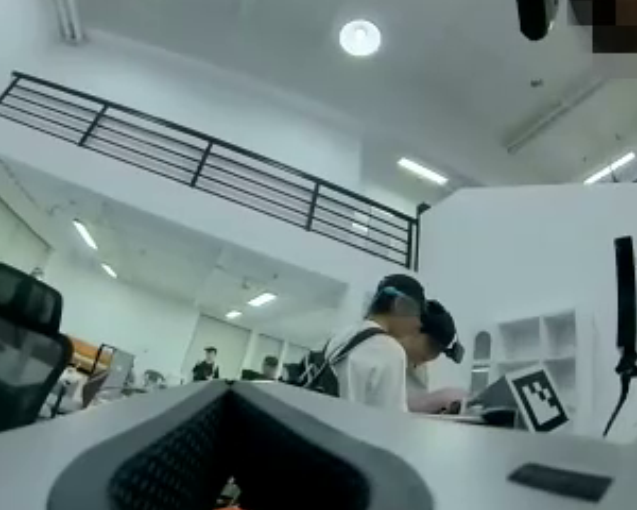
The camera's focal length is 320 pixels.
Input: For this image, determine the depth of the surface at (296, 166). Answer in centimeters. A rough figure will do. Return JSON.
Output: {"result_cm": 426}
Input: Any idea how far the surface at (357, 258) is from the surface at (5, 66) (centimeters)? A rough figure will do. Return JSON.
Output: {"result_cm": 527}
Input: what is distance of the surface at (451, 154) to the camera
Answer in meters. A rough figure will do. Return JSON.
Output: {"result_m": 5.69}
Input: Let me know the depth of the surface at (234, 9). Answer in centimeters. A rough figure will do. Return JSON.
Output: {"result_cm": 402}
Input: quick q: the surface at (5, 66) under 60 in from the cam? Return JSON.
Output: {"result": false}
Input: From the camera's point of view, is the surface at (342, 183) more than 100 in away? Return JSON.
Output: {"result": true}
